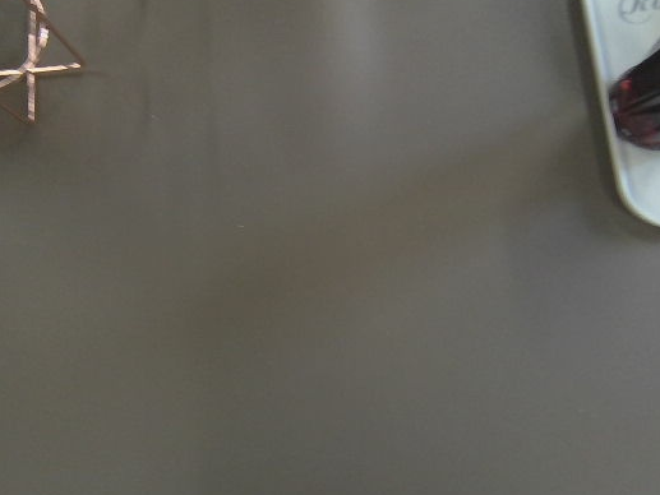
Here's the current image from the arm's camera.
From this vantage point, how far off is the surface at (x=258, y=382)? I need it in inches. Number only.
15.6

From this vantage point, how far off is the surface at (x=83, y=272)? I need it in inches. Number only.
16.1

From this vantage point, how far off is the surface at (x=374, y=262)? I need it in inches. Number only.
16.3

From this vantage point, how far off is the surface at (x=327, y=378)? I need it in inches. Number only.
15.7

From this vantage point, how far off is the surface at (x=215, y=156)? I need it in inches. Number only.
16.8

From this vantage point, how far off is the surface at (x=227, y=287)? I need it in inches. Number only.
16.1

